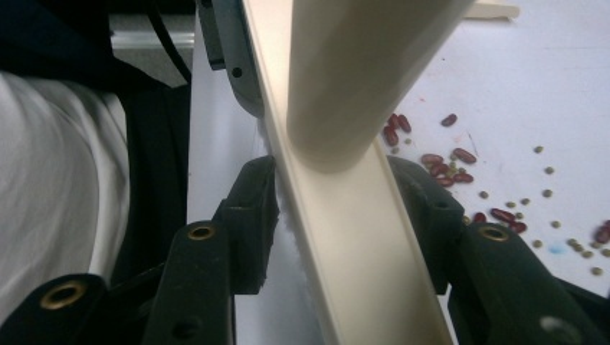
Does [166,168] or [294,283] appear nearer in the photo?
[294,283]

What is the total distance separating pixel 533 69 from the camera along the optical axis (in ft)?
0.96

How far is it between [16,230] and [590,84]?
1.482 ft

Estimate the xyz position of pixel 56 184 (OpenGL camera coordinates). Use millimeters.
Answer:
(-146, -7, -183)

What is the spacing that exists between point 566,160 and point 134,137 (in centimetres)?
34.1

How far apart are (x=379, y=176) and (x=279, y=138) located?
1.22 inches

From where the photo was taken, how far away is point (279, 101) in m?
0.10

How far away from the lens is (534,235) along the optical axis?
7.94 inches

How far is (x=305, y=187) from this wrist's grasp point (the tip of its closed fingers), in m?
0.03

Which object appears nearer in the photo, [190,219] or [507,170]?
[190,219]

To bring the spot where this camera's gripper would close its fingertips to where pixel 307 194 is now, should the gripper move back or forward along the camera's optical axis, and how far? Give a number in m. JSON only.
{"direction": "back", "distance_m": 0.027}

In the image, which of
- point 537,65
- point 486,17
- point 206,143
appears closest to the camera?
point 206,143

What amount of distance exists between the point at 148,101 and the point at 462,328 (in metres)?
0.29

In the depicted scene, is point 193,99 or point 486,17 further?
point 486,17

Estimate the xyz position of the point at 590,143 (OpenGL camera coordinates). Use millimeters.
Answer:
(231, 24, -250)

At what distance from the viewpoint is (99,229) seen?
0.20 meters

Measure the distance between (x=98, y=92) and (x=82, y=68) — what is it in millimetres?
25

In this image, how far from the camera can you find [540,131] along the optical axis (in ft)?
0.83

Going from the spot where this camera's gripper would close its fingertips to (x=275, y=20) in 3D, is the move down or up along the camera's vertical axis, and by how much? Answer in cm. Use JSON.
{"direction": "up", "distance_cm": 6.2}

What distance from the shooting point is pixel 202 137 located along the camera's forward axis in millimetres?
217

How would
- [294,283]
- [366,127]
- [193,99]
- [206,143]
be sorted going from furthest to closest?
1. [193,99]
2. [206,143]
3. [294,283]
4. [366,127]

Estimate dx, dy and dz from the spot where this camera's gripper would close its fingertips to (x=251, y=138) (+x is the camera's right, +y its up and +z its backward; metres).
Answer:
(-0.046, 0.030, -0.107)

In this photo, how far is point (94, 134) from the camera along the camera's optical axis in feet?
0.74

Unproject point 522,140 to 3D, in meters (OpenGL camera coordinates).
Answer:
(0.172, 0.025, -0.245)

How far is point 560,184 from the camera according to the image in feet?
0.74

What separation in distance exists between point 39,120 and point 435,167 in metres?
0.26

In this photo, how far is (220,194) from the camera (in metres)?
0.20
